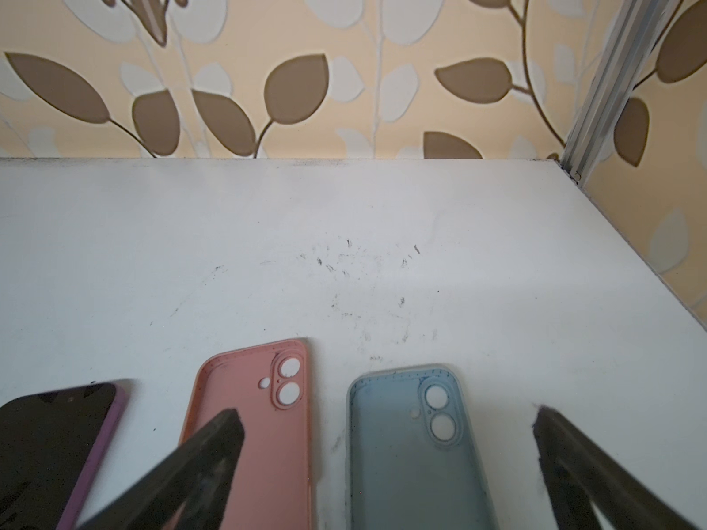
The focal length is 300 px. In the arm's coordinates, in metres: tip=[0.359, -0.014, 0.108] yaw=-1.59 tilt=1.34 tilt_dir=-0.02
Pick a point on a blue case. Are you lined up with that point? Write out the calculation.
Blue case: at (410, 458)
Where the gripper would land if lowered vertically: (384, 512)
Offset right in the picture: about 0.016 m
Offset up in the picture: about 0.024 m
Picture right, in the arm's axes = (cos(yaw), sin(yaw)) = (cos(-1.59), sin(-1.59)) = (-0.019, -1.000)
Picture up, in the arm's axes = (-sin(yaw), cos(yaw)) = (1.000, -0.019)
Move = offset right * picture right + offset up * picture up = 0.016 * (-0.019, -1.000) + 0.024 * (1.000, -0.019) = (0.024, -0.016) m
Target = tip + move = (0.359, -0.014) + (0.024, -0.016) = (0.383, -0.030) m
Distance to move = sqrt(0.024^2 + (-0.016)^2) = 0.029 m
Lined up (within 0.02 m)? 0.029 >= 0.02, so no
